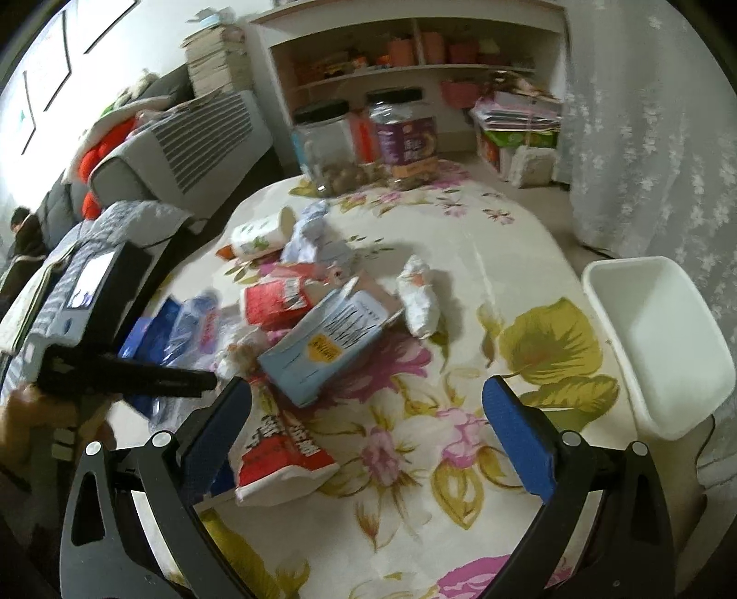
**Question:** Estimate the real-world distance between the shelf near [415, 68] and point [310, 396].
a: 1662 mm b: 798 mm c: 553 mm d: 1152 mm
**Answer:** d

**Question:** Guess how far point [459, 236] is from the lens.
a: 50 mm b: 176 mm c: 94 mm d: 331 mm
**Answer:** d

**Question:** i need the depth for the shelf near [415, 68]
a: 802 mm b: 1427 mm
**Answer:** a

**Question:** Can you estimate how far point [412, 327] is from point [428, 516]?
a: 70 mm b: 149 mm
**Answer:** b

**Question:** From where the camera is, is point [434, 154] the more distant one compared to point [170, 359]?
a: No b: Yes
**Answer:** b

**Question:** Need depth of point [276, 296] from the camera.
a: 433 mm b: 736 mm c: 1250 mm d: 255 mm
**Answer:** d

